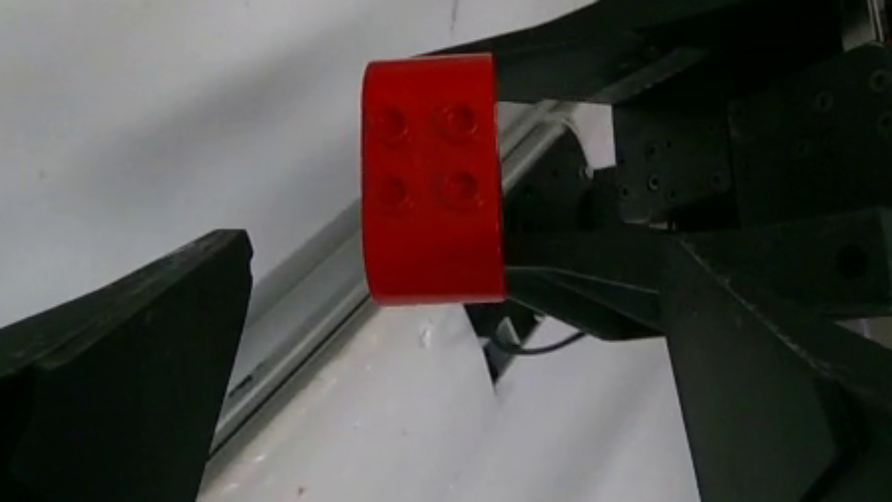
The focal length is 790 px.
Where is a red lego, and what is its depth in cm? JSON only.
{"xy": [431, 136], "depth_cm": 18.2}
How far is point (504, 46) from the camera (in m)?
0.211
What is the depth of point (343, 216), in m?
0.489
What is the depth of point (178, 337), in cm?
11.5
